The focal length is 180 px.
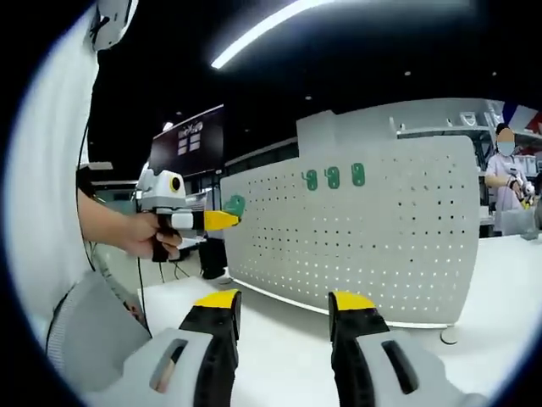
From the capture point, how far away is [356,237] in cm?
32.6

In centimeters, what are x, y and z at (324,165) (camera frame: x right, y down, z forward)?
(9.0, -9.0, 35.9)

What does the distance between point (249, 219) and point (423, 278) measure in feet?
1.54

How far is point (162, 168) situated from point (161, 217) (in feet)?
2.76

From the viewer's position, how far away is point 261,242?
49.6cm

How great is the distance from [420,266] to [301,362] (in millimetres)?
271

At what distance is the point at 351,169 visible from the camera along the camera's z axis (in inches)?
12.72

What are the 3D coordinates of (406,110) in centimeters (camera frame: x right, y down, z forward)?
(195.9, -154.4, 199.7)

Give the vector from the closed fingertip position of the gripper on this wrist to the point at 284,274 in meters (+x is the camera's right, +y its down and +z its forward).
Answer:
(-0.004, 0.116, 0.322)

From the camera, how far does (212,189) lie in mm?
5567

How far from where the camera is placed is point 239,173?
1.776 feet

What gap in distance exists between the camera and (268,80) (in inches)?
81.37

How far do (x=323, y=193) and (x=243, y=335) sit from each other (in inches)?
13.74

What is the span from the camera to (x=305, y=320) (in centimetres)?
35.3

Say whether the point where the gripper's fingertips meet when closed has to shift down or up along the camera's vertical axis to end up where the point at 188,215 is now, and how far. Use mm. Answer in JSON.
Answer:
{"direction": "up", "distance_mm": 46}

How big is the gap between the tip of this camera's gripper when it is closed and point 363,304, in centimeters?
5.9

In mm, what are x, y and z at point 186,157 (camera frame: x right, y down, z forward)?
(-480, -262, 794)

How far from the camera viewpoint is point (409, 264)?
25.6cm

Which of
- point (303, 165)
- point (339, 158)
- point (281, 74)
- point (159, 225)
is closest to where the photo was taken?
point (159, 225)

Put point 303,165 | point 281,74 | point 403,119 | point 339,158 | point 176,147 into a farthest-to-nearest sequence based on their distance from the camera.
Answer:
point 403,119 > point 281,74 > point 176,147 > point 303,165 > point 339,158

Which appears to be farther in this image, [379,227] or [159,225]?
[379,227]

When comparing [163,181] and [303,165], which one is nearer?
[163,181]

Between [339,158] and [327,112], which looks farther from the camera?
[327,112]

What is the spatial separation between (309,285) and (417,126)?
288.7 cm

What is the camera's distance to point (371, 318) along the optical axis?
0.213 feet

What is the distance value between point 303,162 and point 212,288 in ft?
1.62

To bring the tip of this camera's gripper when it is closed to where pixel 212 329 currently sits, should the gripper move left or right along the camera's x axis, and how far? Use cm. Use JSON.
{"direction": "left", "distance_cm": 3.9}
